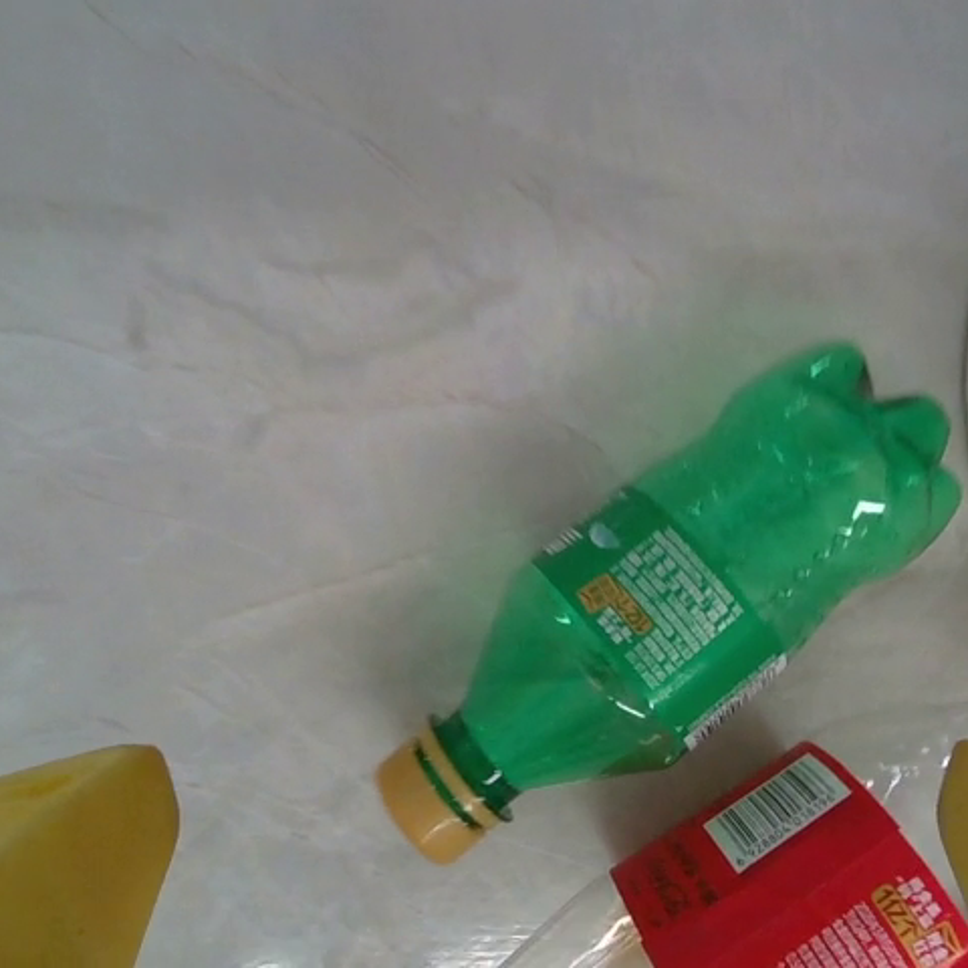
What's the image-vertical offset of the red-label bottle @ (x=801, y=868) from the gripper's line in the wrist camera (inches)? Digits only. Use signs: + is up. -3.4
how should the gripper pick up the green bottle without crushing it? grip it gently around the middle, since the thin plastic can dent easily.
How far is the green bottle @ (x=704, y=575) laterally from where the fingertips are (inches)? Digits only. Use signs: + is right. +1.3
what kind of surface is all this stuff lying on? it's a pale greyish-white surface with faint marble-like streaks.
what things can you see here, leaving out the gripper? a green plastic bottle and a clear bottle with a red label
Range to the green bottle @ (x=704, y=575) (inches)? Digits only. 7.0
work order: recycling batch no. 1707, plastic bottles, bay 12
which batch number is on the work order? the work order lists batch number 1707.
